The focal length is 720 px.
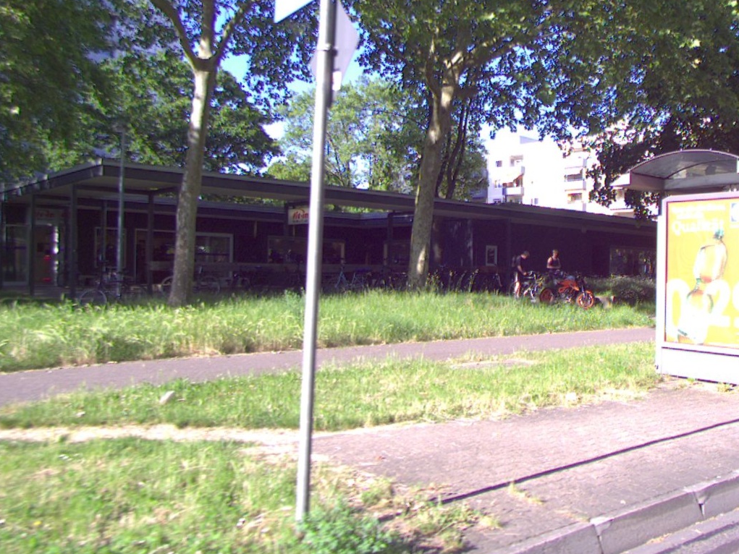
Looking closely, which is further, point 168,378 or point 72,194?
point 72,194

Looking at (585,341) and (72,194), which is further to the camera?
(72,194)

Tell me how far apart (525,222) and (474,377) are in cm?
2609

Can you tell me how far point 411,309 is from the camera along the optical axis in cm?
1527

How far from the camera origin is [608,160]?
27.5 metres

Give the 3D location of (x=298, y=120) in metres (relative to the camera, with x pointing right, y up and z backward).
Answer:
(-5.20, 11.47, -55.62)

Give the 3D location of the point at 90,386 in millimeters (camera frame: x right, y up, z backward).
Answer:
(-2737, -1050, -7578)

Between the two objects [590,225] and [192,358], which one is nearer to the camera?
[192,358]

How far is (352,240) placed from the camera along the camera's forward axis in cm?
3978

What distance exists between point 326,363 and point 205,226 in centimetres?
2750

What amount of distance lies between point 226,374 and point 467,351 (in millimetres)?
3644

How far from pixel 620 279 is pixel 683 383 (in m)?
15.3

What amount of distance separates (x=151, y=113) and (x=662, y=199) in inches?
2218

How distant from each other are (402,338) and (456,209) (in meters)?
16.6

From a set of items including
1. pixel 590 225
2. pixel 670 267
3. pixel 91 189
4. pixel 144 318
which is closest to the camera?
pixel 670 267

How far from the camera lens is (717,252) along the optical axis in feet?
26.8

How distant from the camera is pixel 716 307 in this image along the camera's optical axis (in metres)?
8.18

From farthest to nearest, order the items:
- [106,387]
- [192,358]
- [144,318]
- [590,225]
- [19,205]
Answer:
[590,225]
[19,205]
[144,318]
[192,358]
[106,387]

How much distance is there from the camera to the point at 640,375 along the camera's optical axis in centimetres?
802

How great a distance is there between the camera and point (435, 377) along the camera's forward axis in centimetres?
768

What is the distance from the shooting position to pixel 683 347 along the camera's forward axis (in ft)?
28.2

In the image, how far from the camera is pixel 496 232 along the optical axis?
104 feet

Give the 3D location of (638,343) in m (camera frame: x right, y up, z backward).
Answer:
(4.43, -1.07, -11.39)
